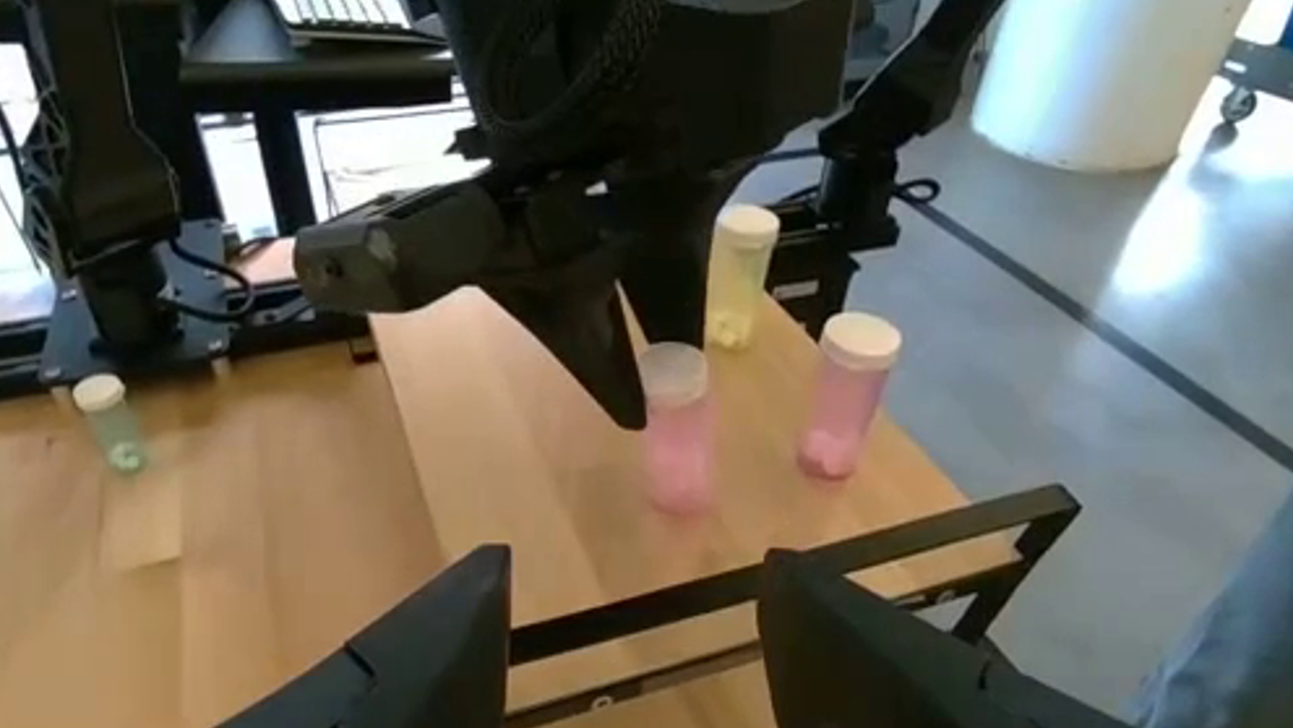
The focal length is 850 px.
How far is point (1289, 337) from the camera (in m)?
2.22
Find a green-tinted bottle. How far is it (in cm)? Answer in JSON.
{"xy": [116, 421], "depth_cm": 51.8}
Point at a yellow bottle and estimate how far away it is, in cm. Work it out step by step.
Pixel: (739, 277)
Endpoints: (718, 345), (753, 206)
Size in the image = √((753 - 718)² + (345 - 206)²) = 143 px
True size ≈ 6.5 cm
Distance = focal length · true size / size in the image = 850 · 6.5 / 143 = 38.6 cm
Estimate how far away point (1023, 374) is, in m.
2.08
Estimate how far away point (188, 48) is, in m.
0.96
